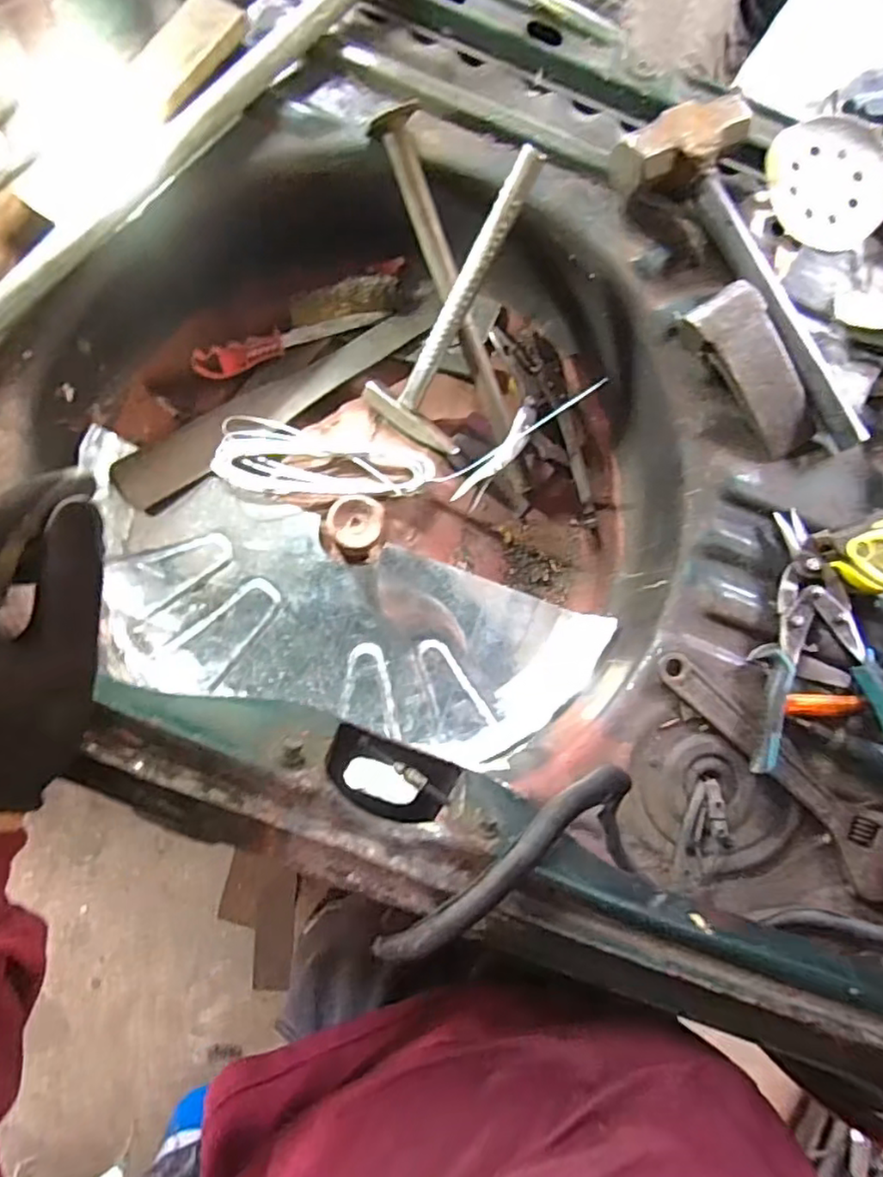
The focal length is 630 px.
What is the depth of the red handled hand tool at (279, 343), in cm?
68.4
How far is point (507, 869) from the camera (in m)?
0.300
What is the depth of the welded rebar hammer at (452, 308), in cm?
60.4
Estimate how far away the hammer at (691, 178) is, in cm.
57.0
